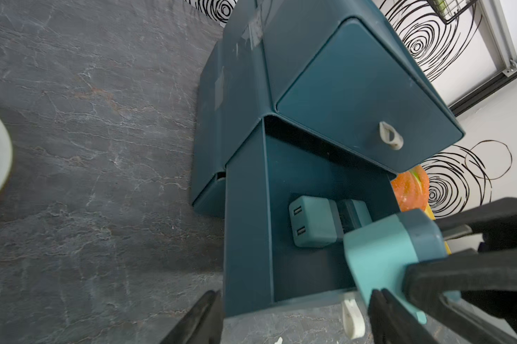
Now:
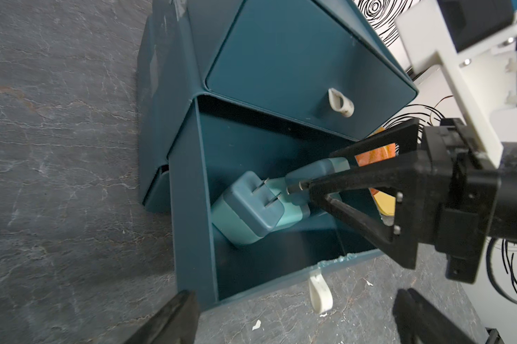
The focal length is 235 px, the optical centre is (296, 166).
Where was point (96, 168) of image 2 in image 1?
[157, 166]
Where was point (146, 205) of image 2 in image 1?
[195, 206]
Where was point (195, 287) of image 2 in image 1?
[247, 287]
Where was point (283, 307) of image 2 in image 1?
[304, 329]
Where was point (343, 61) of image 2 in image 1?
[398, 99]
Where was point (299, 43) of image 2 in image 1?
[363, 80]
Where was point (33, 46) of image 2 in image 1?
[123, 57]
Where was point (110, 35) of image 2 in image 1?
[180, 53]
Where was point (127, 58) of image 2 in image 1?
[191, 74]
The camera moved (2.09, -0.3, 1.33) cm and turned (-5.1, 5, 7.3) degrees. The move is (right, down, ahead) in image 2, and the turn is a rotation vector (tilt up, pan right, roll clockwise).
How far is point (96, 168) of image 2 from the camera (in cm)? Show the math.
Match in image 1: (157, 166)
Lens distortion: small
Corrected for the turn = (157, 166) rotated by (5.1, -5, -7.3) degrees = (128, 165)
Shift in x = 128 - 96 = 32 px
Pixels from centre = 128 - 296 = -168 px
Depth = (focal length * move right - pixels from centre * move ahead) / shift = (235 * 2.09 - (-168) * 1.33) / 32 = (491.15 - (-223.44)) / 32 = 714.59 / 32 = 22.3 cm
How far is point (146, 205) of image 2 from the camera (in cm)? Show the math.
Match in image 1: (195, 206)
Lens distortion: small
Corrected for the turn = (195, 206) rotated by (5.1, -5, -7.3) degrees = (176, 200)
Shift in x = 176 - 146 = 30 px
Pixels from centre = 176 - 296 = -120 px
Depth = (focal length * move right - pixels from centre * move ahead) / shift = (235 * 2.09 - (-120) * 1.33) / 30 = (491.15 - (-159.6)) / 30 = 650.75 / 30 = 21.7 cm
